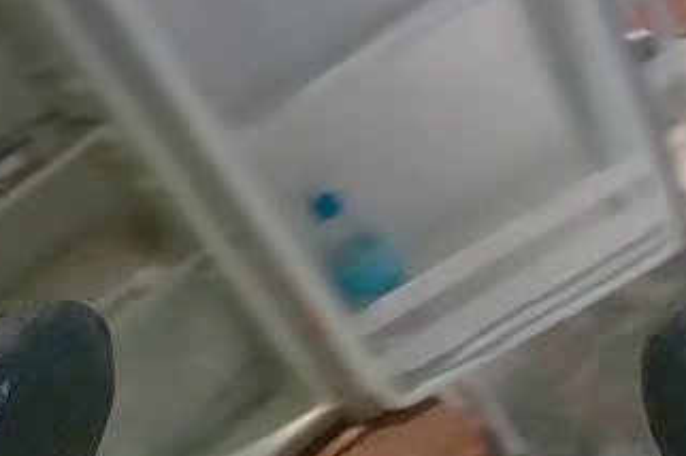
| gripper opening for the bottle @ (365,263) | 5 cm. |
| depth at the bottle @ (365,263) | 87 cm. |
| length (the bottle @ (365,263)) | 12 cm. |
